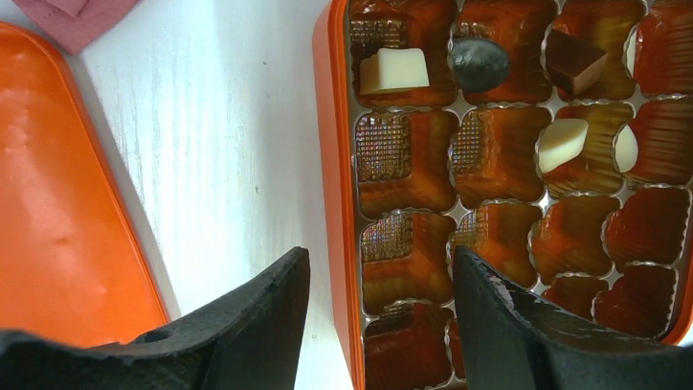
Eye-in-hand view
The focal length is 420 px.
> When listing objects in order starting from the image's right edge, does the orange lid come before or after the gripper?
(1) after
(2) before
1
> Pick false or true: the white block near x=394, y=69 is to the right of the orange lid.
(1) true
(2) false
1
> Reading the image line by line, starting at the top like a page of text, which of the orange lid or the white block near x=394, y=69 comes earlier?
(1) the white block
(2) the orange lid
1
